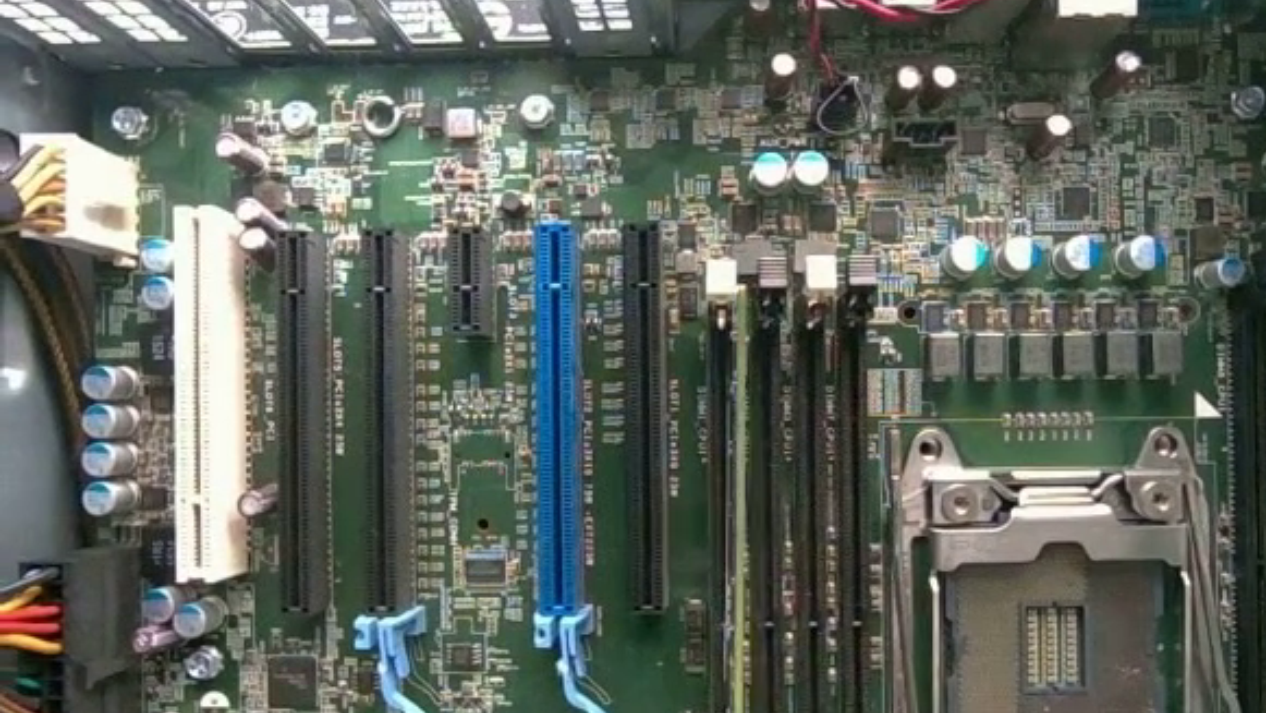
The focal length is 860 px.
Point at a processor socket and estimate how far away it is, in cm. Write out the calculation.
Pixel: (1055, 637)
Edge pixels: (894, 644), (1219, 644)
Apparent span = 1219 - 894 = 325 px
Actual span ≈ 7.7 cm
Depth = focal length · actual span / apparent span = 860 · 7.7 / 325 = 20.4 cm
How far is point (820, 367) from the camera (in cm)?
20.3
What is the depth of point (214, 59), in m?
0.205
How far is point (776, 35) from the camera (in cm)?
20.6
